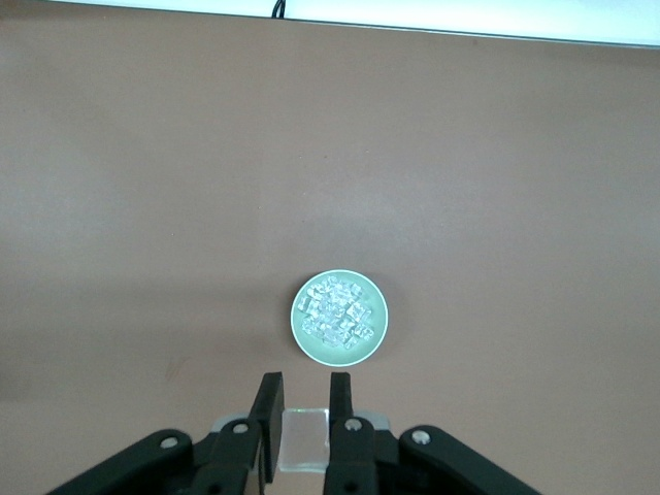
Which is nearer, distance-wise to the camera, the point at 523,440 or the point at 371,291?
the point at 371,291

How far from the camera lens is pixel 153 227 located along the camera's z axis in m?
0.586

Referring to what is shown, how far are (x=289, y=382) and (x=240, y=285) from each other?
16.3 cm

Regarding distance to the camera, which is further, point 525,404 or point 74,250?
point 525,404

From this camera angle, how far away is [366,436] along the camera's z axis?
0.112 metres

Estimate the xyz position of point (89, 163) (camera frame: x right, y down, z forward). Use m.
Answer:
(-0.356, -0.126, 0.580)

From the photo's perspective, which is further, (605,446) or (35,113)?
(605,446)

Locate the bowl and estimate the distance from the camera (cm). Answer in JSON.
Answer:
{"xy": [299, 335], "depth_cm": 56.4}

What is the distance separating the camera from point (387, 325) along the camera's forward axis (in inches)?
22.28

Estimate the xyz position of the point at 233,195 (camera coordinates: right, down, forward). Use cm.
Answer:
(-14.6, -8.0, 59.1)

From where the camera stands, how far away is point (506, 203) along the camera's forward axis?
24.06 inches

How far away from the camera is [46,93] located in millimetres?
575

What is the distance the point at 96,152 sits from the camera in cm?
58.0

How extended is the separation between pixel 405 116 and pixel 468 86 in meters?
0.108

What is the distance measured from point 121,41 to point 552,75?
0.651 metres

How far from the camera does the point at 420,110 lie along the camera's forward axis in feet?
1.976

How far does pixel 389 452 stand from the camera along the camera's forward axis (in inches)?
4.36

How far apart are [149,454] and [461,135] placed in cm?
60.4
